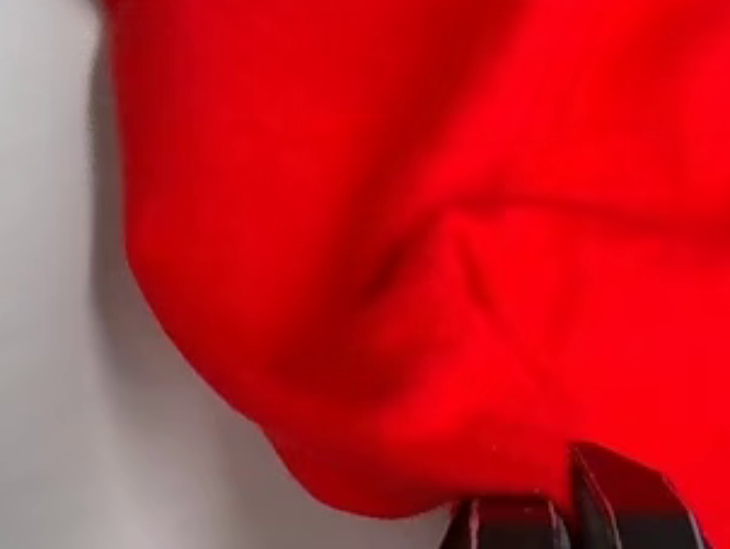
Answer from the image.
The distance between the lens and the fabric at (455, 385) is 9.2 centimetres.
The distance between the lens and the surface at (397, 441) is 8.5 centimetres.
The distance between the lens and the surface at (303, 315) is 10.3 centimetres.
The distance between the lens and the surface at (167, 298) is 10.6 centimetres.
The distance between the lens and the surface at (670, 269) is 12.2 centimetres.
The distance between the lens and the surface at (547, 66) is 12.9 centimetres.
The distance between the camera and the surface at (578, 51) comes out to 13.4 centimetres.
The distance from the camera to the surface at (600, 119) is 13.3 centimetres.
